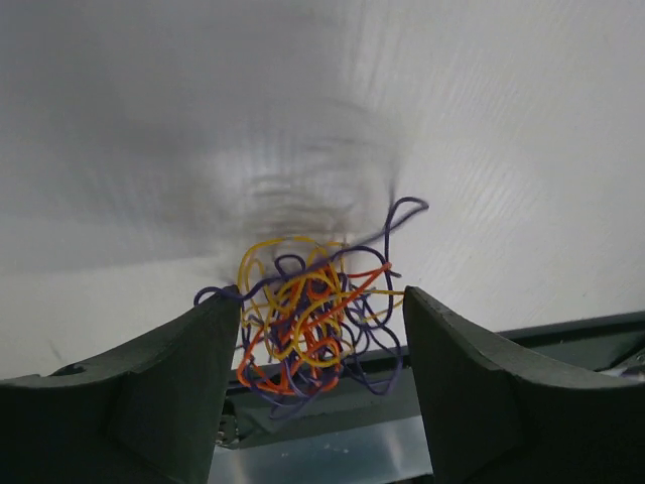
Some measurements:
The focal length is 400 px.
The distance between the lens and the spot at pixel (355,81) is 11.1 centimetres.
The distance between the camera and the spot at pixel (635,81) comes out to 13.1 centimetres.
The distance separating the spot at pixel (91,313) and the spot at pixel (635,81) is roughly 22.9 centimetres.
The 3D distance between the spot at pixel (66,111) and the spot at pixel (610,36) comes to 15.7 centimetres.
The distance between the lens and the spot at pixel (331,24) is 9.8 centimetres.
Looking through the camera, the spot at pixel (29,356) is about 19.1 centimetres away.
Looking through the camera, the spot at pixel (66,111) is about 10.2 centimetres away.
The scene depth at the spot at pixel (610,36) is 11.6 centimetres.
